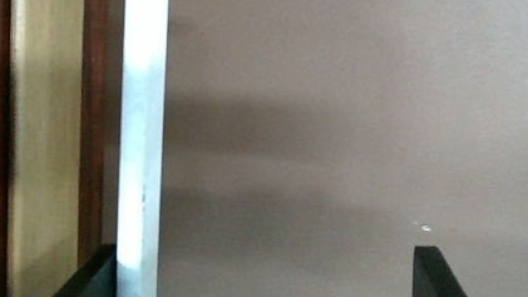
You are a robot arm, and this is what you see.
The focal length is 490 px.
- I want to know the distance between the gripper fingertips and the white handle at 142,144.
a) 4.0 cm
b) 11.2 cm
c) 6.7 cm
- c
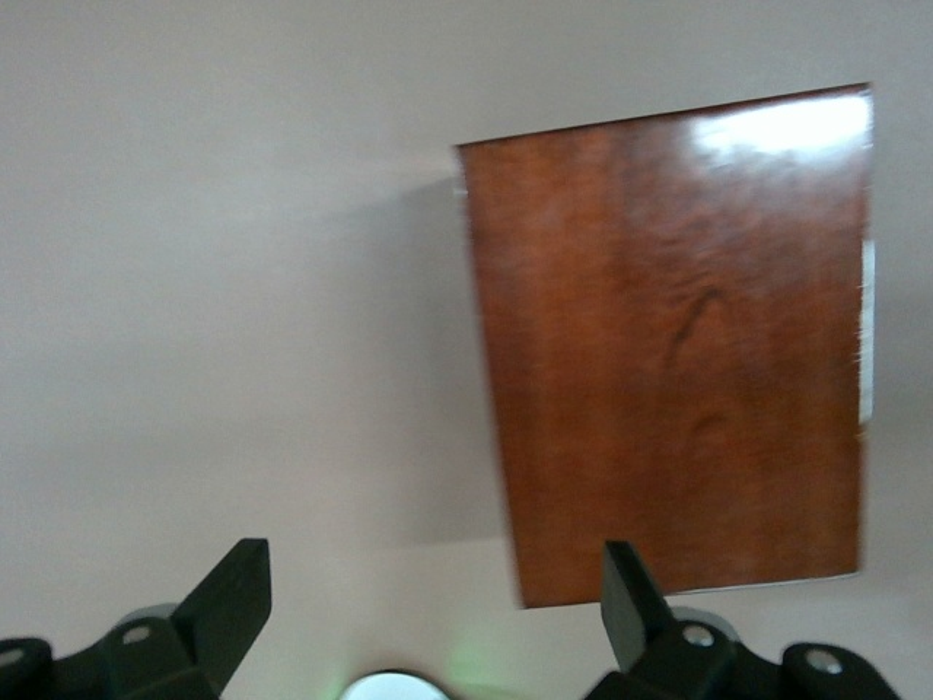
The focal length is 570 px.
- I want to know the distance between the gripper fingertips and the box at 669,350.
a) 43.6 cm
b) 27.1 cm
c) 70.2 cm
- b
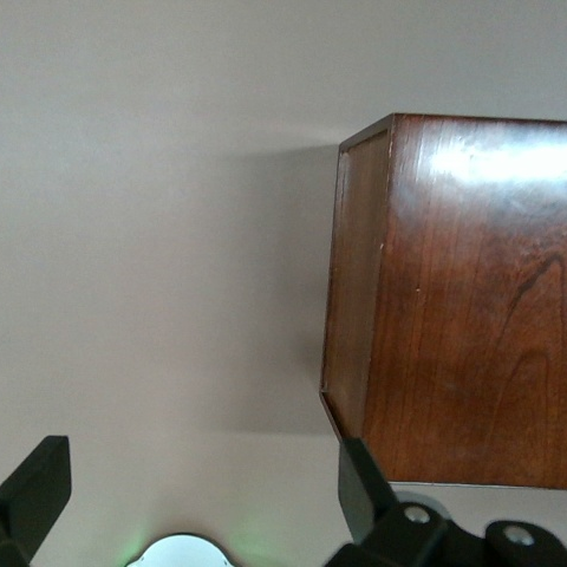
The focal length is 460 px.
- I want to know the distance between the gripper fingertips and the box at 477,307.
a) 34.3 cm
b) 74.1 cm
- a
